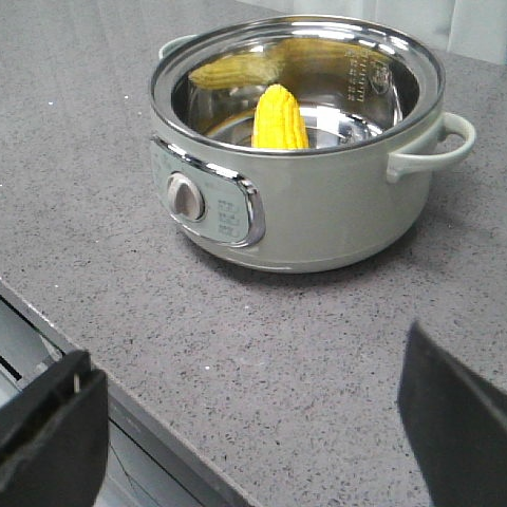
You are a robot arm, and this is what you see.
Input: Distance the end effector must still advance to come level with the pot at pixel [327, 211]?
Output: around 262 mm
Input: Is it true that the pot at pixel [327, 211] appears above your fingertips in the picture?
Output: yes
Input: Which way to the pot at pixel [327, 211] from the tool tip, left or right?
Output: right
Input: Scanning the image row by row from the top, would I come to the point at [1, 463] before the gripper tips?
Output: no
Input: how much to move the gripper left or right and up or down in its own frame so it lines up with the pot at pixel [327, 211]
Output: 59 mm to the right, then 41 mm down
